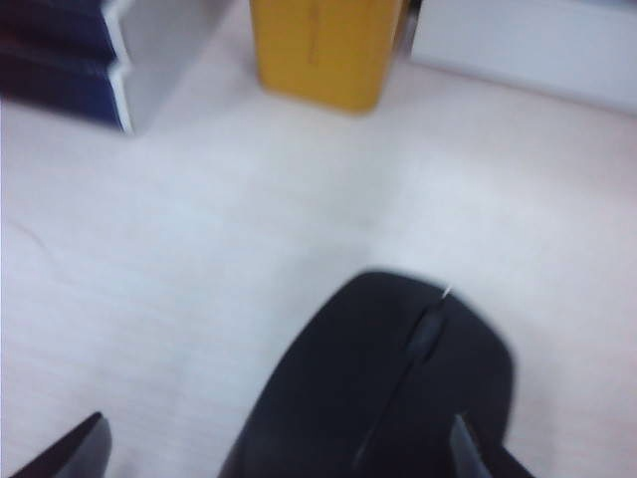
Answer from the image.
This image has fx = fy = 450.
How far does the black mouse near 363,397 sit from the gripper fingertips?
0.028 m
